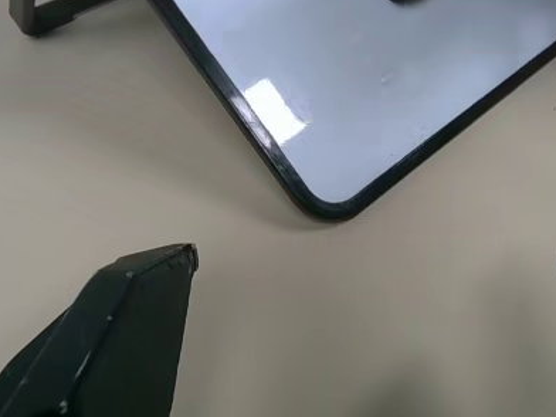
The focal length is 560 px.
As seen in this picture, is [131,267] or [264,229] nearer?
[131,267]

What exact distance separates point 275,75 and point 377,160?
33mm

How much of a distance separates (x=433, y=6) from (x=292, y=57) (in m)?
0.049

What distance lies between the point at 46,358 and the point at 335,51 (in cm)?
10.7

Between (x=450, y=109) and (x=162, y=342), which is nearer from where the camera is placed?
(x=162, y=342)

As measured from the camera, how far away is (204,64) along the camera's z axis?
136 millimetres

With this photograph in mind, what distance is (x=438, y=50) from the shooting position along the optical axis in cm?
15.5

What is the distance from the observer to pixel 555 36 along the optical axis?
0.171m

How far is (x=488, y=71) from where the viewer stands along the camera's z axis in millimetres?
159

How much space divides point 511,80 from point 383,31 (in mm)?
43

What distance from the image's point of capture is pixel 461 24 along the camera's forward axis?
0.525 ft

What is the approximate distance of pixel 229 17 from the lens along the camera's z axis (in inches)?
5.51

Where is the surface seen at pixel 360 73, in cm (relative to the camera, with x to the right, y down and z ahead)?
(2.2, -3.5, 14.6)

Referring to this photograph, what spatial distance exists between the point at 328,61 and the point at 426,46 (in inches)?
1.23

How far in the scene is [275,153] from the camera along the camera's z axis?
0.134m

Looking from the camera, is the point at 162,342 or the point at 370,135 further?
the point at 370,135

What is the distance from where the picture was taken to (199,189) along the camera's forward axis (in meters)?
0.152

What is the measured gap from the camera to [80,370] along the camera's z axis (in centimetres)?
6.3

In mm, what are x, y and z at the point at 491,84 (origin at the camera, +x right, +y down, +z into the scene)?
(62, -36, 159)

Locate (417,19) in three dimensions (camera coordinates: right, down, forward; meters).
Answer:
(0.039, -0.053, 0.156)
